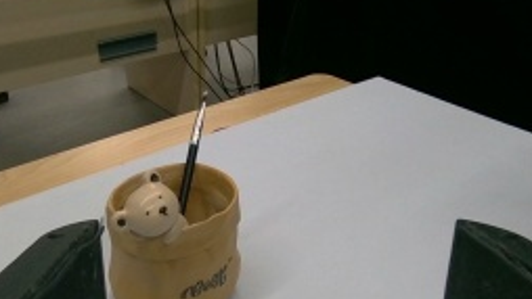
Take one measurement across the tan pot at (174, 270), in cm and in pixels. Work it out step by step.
Actual size ≈ 7.2 cm
Edges: (112, 250), (236, 245)
Size in the image = sqrt((236 - 112)^2 + (250 - 245)^2) = 124 px
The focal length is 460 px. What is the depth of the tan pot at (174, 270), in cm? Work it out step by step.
Depth = focal length * actual size / size in the image = 460 * 7.2 / 124 = 26.7 cm
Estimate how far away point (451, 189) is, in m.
0.414
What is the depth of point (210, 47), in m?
1.722
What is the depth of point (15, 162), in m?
1.633
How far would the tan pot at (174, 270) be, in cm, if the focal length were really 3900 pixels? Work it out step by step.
Depth = focal length * actual size / size in the image = 3900 * 7.2 / 124 = 226.5 cm
